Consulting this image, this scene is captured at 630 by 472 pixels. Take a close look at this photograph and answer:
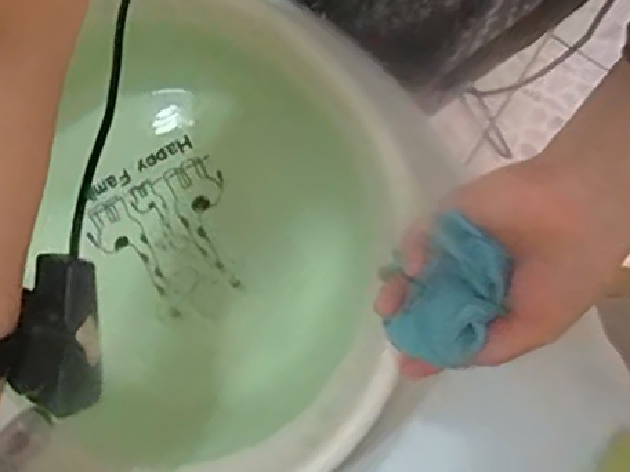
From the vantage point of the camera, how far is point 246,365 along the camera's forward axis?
588 millimetres

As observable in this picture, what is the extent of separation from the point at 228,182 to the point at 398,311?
8.52 inches

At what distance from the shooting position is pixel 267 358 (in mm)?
587

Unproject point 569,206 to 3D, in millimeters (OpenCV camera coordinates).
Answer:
(108, -15, 374)

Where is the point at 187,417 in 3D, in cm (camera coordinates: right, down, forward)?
(-9.4, 12.9, 58.2)

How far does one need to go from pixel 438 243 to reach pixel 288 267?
0.20 metres

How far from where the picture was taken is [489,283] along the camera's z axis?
40.0cm

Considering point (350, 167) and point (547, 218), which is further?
point (350, 167)

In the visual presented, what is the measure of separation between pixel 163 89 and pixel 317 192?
0.445 feet

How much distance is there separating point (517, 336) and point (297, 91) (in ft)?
0.83

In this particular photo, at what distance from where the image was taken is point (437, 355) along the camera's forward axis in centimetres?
40.2

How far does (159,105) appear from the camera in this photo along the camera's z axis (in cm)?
57.0

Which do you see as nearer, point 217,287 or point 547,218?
point 547,218

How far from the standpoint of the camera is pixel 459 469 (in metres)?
0.58

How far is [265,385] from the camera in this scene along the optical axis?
0.58 metres

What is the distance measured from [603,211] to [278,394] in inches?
11.15

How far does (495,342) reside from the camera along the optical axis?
401 millimetres

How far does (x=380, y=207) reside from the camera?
22.74 inches

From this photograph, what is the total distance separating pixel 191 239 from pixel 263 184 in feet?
0.22

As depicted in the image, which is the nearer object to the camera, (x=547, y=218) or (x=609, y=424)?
(x=547, y=218)

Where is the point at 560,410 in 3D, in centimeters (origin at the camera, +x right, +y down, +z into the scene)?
(15.5, 11.0, 58.4)
